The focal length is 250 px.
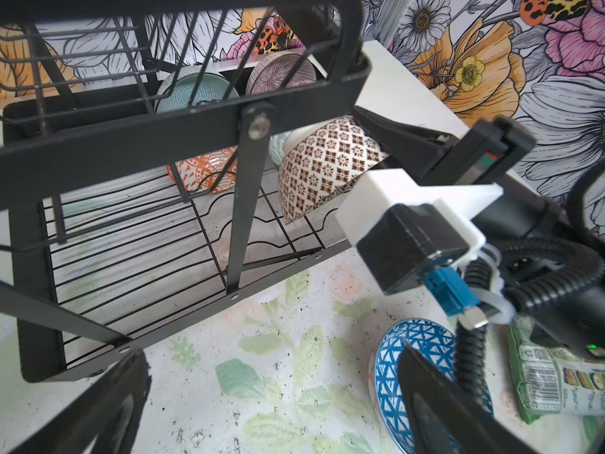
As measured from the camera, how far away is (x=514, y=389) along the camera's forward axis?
13.38 inches

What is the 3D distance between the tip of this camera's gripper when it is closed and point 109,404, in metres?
0.051

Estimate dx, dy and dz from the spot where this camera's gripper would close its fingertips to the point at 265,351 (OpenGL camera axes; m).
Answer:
(-0.030, -0.077, -0.180)

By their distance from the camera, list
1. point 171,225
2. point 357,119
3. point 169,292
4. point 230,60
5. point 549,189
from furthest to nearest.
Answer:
1. point 549,189
2. point 230,60
3. point 171,225
4. point 169,292
5. point 357,119

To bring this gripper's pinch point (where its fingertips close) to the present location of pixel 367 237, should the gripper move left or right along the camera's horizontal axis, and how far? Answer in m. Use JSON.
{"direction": "right", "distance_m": 0.040}

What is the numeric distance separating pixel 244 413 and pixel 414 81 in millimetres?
677

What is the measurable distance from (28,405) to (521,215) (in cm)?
39.5

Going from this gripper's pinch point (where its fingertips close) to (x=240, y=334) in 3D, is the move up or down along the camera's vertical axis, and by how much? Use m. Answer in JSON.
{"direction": "down", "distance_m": 0.061}

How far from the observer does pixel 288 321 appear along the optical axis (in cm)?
29.6

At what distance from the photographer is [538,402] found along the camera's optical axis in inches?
12.69

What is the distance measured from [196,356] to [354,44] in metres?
0.278

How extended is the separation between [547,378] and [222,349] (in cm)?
36.6

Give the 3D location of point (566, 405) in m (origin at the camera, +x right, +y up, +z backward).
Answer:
(0.290, -0.184, -0.325)

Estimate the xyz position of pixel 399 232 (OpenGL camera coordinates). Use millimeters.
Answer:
(38, -2, -106)

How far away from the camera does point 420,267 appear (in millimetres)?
102

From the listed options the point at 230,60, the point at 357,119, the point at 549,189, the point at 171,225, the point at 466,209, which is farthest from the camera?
the point at 549,189

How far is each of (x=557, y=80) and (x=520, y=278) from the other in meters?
0.545

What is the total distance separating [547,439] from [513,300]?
338mm

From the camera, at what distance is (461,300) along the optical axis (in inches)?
4.18

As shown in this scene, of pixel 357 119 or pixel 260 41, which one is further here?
pixel 260 41

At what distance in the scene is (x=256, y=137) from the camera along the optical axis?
8.5cm

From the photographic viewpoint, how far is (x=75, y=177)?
0.062 meters

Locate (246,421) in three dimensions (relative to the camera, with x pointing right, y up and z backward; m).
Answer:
(-0.055, -0.174, -0.245)

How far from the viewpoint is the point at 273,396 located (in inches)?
10.25

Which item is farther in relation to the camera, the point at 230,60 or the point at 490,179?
the point at 230,60

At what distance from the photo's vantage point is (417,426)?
9.2 cm

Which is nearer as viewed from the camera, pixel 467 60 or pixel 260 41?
pixel 260 41
